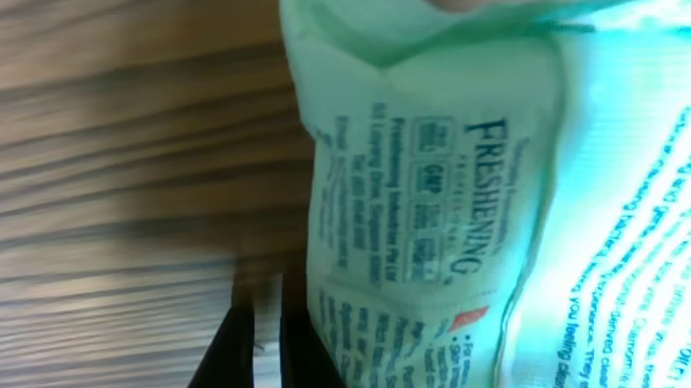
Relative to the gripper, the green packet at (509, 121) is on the right.
